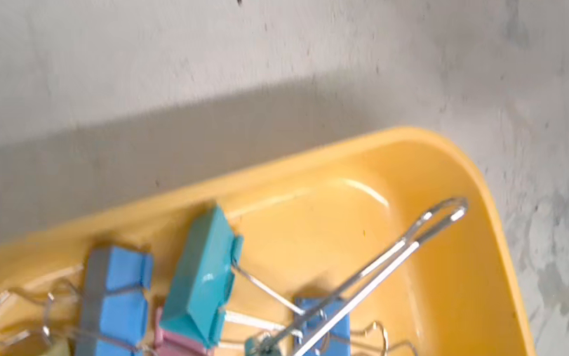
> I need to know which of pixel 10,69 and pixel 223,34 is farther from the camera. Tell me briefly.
Pixel 223,34.
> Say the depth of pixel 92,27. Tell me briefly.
Its depth is about 223 mm.
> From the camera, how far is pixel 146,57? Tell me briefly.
About 233 mm from the camera.
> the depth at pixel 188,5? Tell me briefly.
The camera is 243 mm from pixel 188,5.
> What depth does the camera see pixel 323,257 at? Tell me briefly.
Roughly 261 mm.
